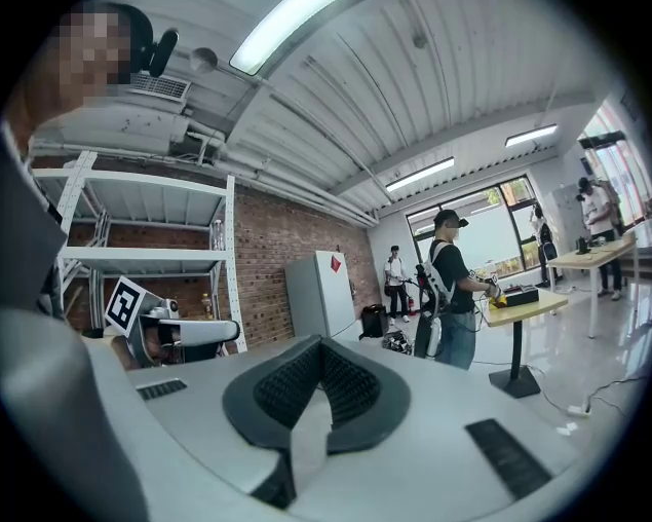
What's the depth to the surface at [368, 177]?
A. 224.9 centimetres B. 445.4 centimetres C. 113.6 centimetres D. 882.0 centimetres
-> A. 224.9 centimetres
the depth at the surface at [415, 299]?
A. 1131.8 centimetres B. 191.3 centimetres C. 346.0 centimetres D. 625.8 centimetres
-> C. 346.0 centimetres
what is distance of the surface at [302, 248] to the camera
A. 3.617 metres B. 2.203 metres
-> B. 2.203 metres
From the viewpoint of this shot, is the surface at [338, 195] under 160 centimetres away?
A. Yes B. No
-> B. No
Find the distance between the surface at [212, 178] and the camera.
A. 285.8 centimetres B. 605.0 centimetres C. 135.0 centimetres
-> C. 135.0 centimetres
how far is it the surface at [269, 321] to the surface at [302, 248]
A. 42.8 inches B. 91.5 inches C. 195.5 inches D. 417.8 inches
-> A. 42.8 inches
